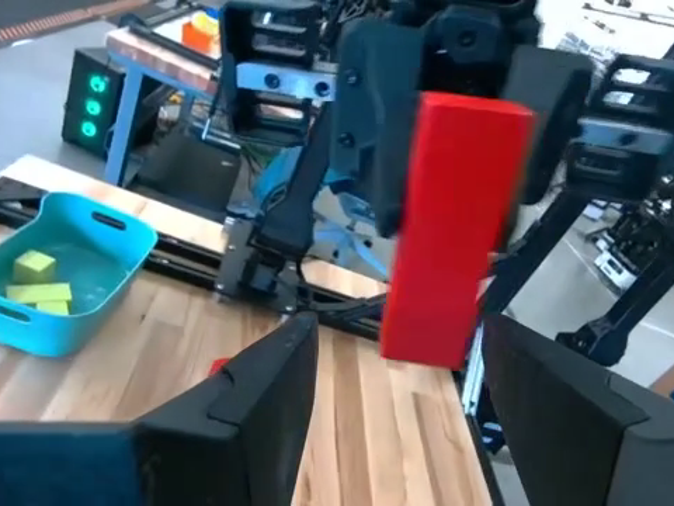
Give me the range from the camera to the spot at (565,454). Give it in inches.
Approx. 2.7 in.
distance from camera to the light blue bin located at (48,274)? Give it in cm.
Approx. 56.6 cm.
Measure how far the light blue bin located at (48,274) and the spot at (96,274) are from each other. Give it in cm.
Approx. 6.3 cm.
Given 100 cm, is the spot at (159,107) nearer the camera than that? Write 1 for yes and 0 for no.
0
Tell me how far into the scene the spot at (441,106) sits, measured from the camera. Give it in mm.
Approx. 104 mm.
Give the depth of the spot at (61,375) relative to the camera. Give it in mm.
Approx. 493 mm.
